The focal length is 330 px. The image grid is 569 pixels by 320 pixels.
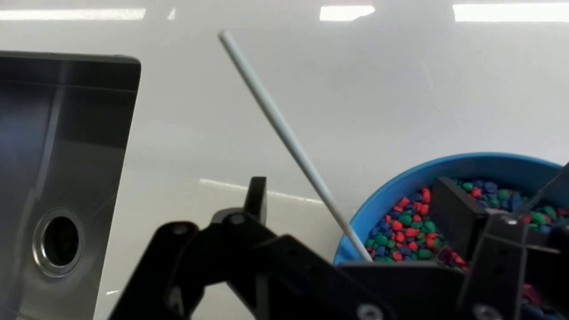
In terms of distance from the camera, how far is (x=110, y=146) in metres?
0.550

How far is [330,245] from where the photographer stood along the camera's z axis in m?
0.265

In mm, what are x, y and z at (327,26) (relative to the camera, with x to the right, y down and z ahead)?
(36, -119, 290)

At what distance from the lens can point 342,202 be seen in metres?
0.266

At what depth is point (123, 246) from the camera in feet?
1.078

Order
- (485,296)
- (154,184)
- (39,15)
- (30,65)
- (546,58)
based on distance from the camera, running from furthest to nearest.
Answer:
1. (30,65)
2. (39,15)
3. (154,184)
4. (546,58)
5. (485,296)

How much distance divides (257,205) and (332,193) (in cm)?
14.8

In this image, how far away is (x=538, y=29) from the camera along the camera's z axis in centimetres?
23.9

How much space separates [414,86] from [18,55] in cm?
48.9

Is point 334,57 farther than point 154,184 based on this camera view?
No

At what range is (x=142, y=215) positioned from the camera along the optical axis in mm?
326

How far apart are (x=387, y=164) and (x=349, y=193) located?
0.126 ft

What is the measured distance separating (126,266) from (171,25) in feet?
0.826

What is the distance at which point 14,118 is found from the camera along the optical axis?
0.625 metres

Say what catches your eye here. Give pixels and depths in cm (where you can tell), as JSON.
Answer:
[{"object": "clear utensil", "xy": [544, 188]}, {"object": "pale chopstick", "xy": [285, 129], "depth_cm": 28.5}]

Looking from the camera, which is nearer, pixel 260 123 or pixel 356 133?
pixel 356 133

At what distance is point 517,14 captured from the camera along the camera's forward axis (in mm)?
245

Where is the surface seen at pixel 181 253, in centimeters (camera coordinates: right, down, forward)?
(-3.2, 2.8, 9.8)
